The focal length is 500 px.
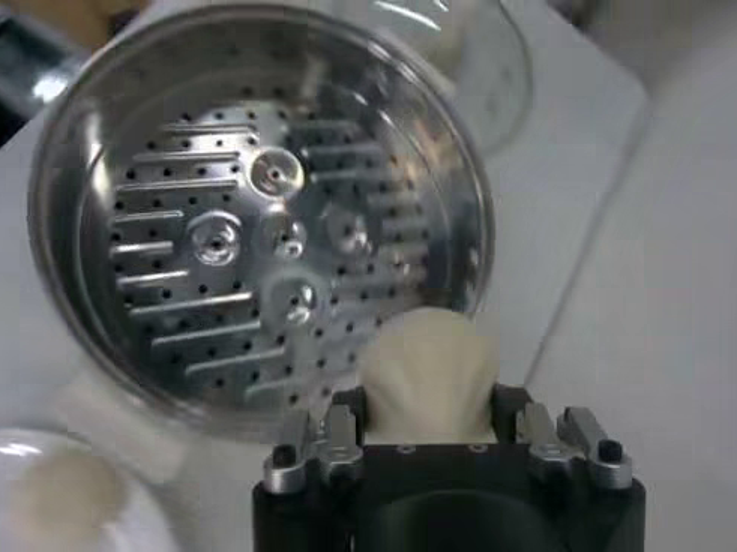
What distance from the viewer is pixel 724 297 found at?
393 mm

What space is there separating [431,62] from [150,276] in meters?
0.425

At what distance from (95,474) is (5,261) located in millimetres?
214

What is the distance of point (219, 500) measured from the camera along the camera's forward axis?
1.569ft

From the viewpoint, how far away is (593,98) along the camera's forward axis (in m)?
0.704

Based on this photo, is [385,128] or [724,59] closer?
[385,128]

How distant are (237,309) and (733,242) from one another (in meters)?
0.428

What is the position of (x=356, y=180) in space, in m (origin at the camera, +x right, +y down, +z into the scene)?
(-0.009, -0.081, 0.424)

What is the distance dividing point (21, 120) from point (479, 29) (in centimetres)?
83.1

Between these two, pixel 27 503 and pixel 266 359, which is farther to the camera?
pixel 27 503

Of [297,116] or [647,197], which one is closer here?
[297,116]

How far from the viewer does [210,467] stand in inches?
19.04

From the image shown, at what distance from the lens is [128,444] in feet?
0.992

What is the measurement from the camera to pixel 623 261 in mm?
550

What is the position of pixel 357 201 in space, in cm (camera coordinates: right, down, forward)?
(-0.8, -6.2, 42.0)

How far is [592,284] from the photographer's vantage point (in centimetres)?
58.3

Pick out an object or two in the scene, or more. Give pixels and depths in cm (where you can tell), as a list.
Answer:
- perforated steel steamer (225, 225): 39.0 cm
- baozi (427, 368)

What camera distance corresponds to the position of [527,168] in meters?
0.647
